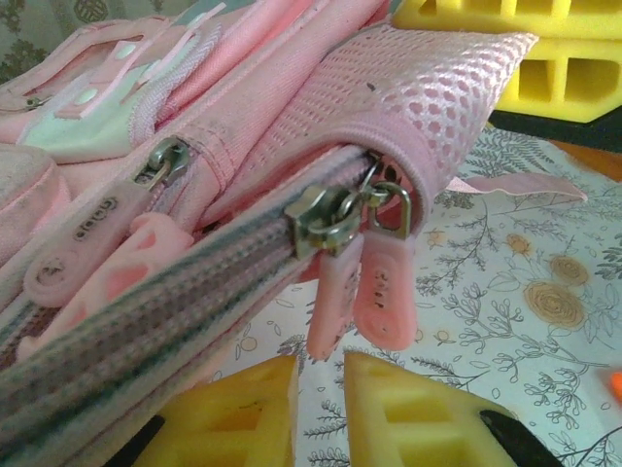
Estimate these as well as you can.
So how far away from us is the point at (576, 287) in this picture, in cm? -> The camera is 27.0 centimetres from the point at (576, 287).
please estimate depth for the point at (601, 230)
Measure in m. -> That's 0.316 metres.
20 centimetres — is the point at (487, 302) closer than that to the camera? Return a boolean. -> false
